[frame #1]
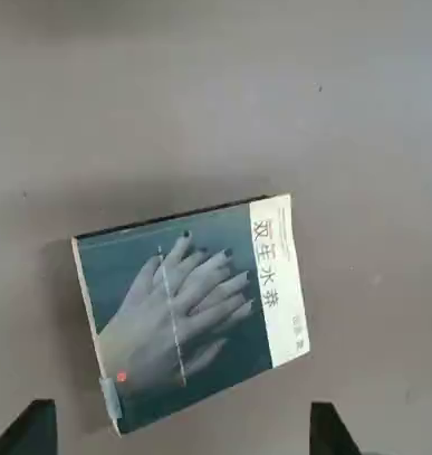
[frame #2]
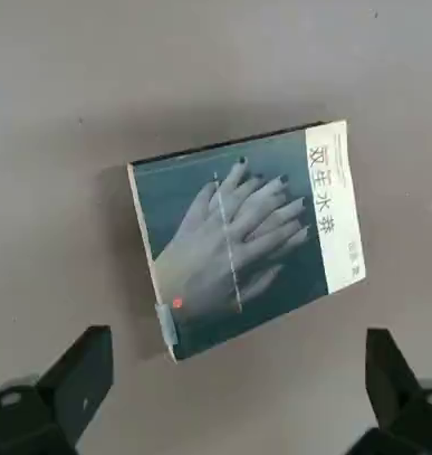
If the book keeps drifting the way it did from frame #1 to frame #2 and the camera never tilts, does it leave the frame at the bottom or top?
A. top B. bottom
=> A.
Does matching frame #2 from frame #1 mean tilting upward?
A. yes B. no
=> B.
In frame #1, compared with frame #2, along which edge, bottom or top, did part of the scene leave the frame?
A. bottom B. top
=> A.
